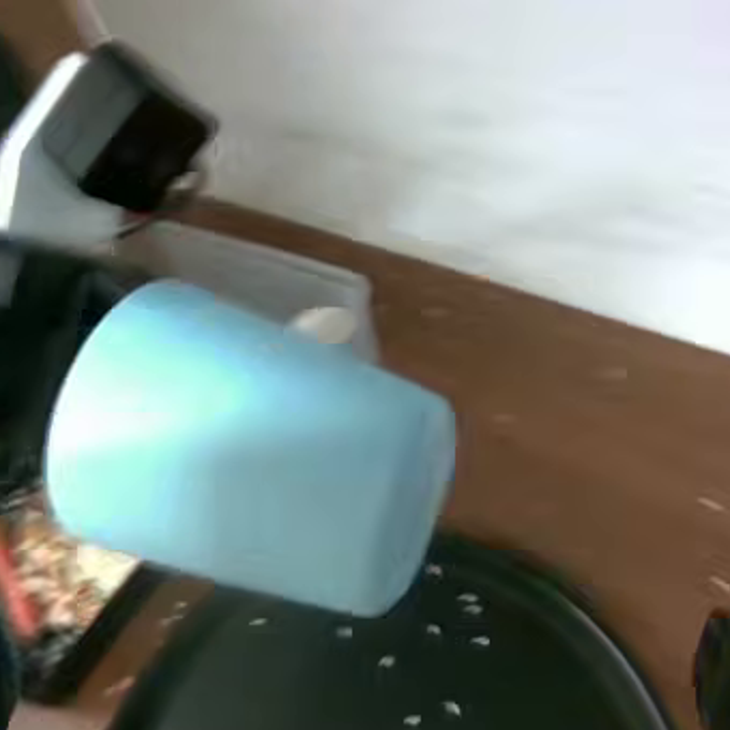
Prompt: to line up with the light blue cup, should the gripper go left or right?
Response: Left.

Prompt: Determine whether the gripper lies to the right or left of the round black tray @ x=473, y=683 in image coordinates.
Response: Left.

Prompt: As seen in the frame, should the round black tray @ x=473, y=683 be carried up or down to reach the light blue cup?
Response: Up.

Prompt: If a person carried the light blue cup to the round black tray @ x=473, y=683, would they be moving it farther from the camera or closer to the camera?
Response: Farther.

